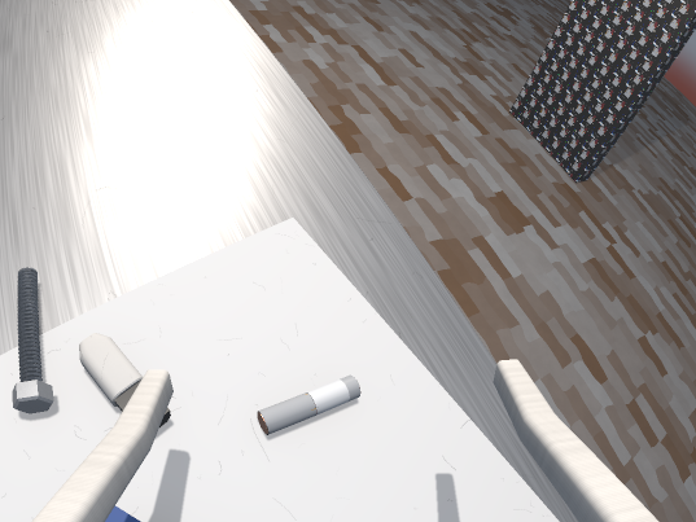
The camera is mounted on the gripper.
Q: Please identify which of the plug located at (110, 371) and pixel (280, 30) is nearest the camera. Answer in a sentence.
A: The plug located at (110, 371) is closest.
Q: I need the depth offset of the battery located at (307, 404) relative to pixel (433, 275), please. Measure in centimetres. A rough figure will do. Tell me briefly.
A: -8 centimeters, approximately.
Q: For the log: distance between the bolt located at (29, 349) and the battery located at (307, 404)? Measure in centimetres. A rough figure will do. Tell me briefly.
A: Roughly 12 centimeters in a straight line.
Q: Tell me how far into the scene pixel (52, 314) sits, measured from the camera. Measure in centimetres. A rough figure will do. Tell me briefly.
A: Roughly 19 centimeters from the viewpoint.
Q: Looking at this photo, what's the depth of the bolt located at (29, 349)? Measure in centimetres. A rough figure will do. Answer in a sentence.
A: I'd say 17 centimeters.
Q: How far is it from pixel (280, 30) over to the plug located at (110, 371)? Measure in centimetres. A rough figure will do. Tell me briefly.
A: approx 197 centimeters
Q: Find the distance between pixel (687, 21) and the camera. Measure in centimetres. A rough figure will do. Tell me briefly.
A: Approximately 118 centimeters.
